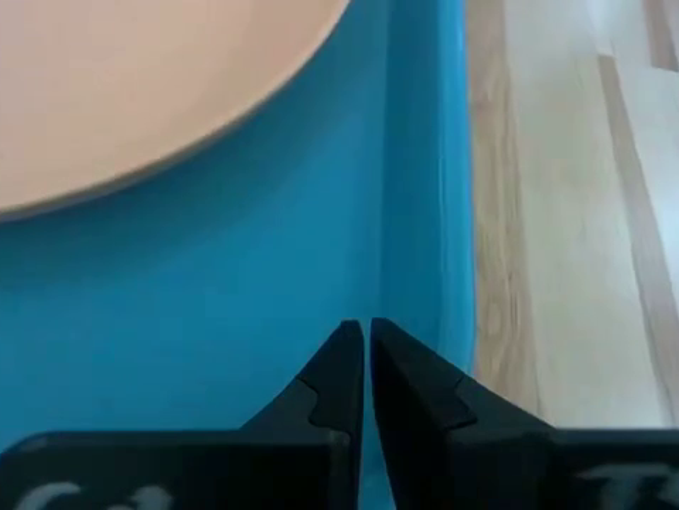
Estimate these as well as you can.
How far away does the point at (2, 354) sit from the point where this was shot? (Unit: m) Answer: ~0.114 m
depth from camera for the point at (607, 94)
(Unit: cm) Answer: ~20.3 cm
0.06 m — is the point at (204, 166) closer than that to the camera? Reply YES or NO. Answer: NO
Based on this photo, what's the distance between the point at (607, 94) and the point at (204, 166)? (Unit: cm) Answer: ~17.5 cm
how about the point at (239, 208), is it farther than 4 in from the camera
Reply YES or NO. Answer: YES
